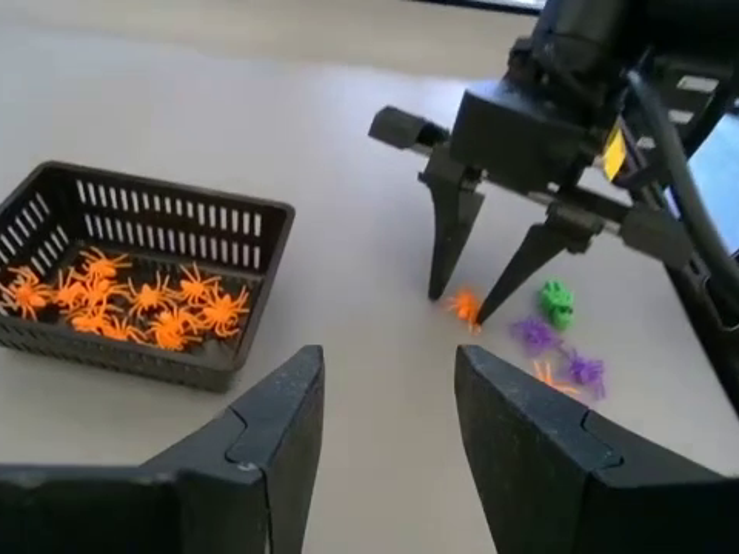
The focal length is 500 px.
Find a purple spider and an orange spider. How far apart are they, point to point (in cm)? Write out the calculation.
Purple spider: at (533, 331), depth ≈ 30.6 cm
Orange spider: at (26, 294), depth ≈ 26.9 cm
Offset in the image plane ≈ 29.1 cm
Depth offset = 30.6 − 26.9 = 3.7 cm
Total distance = √(offset in the image plane² + depth offset²) = √(29.1² + 3.7²) = 29.3 cm
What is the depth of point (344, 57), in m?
0.520
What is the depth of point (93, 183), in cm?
29.0
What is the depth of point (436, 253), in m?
0.298
